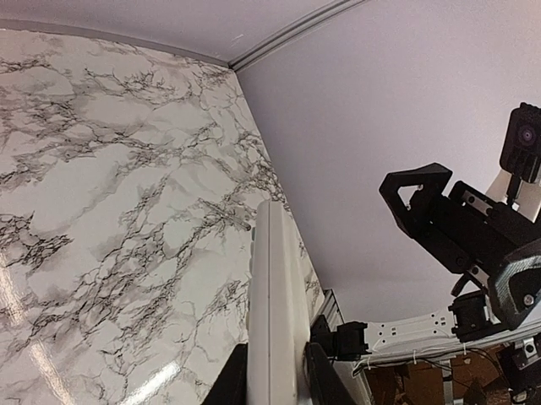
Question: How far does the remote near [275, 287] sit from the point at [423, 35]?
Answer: 73.7 centimeters.

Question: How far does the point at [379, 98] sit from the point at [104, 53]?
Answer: 60.6 centimeters.

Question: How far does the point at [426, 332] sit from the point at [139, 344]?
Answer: 50.3 centimeters.

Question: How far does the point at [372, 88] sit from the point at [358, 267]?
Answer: 47.9 centimeters.

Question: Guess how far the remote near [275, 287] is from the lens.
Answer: 9.7 centimeters.

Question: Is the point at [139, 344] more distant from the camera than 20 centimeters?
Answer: Yes.

